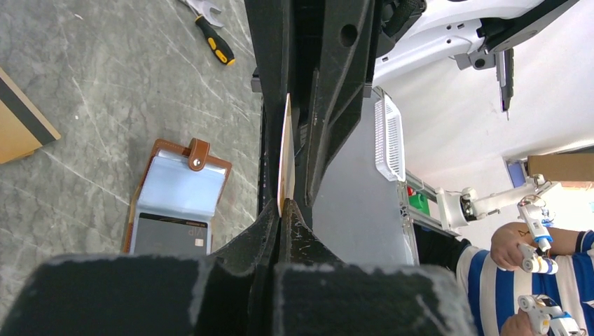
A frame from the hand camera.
If I poke the left side of the orange card at column 21, row 129, as seen in the image, does it move closer to the edge-on card at column 284, row 157?
yes
If I slice the image with a vertical cut through the gripper, which piece, right or left, would contain the orange card at column 21, row 129?
left
